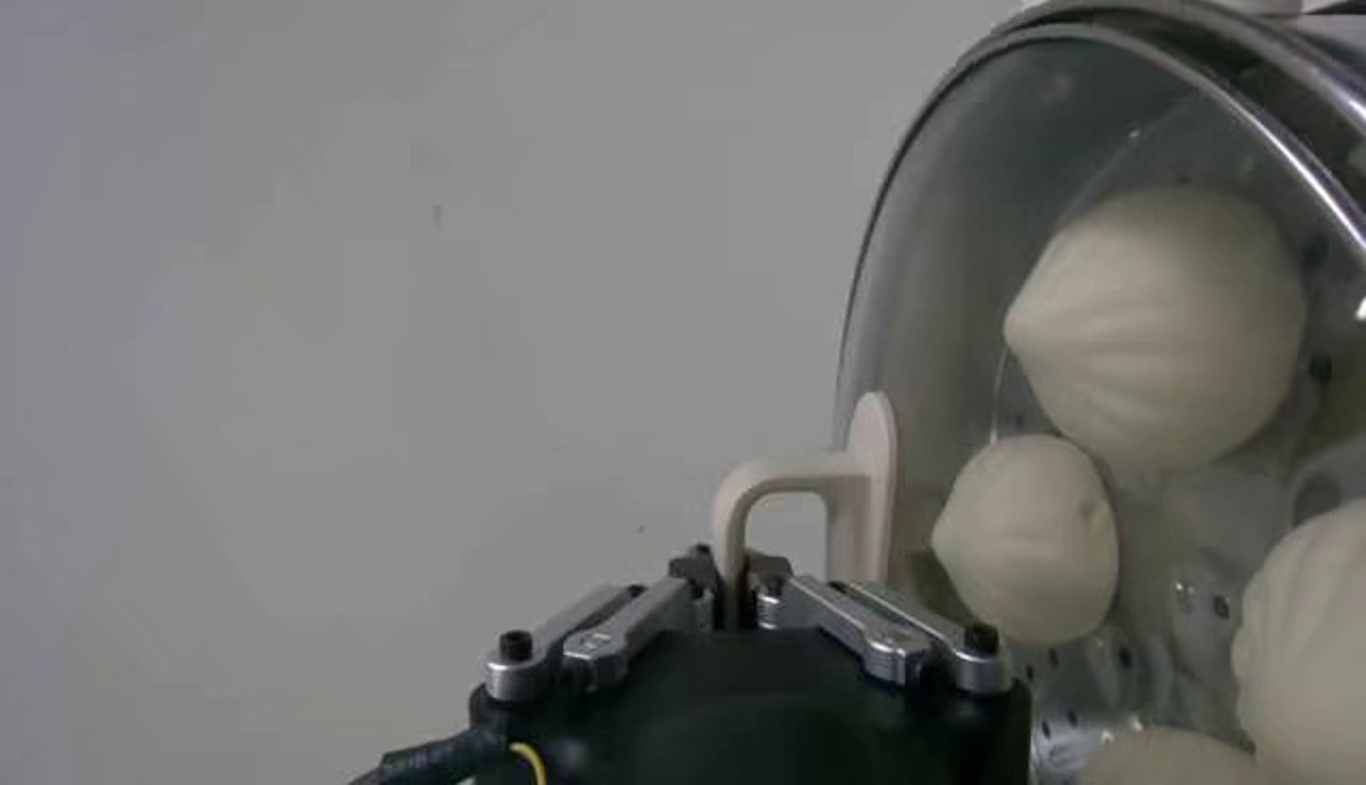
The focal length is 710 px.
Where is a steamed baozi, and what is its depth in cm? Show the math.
Pixel: (1155, 321)
Edges: (1099, 206), (1229, 448)
Size in the image = √((1229 - 1099)² + (448 - 206)²) = 275 px
Real size ≈ 7.4 cm
Depth = focal length × real size / size in the image = 710 × 7.4 / 275 = 19.1 cm
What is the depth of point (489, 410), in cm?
50.0
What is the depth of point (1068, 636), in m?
0.250
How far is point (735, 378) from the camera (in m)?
0.499
